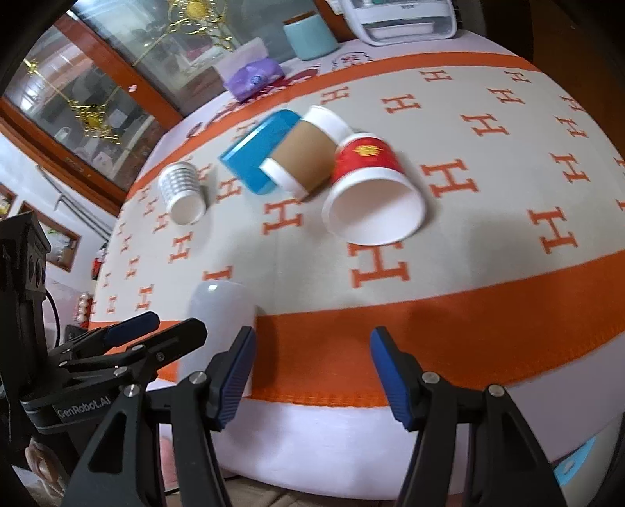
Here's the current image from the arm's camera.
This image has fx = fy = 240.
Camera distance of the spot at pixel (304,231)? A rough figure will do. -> 23 centimeters
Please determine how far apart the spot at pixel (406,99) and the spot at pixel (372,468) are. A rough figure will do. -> 40 centimeters
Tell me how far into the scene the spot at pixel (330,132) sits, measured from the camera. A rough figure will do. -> 19 centimeters
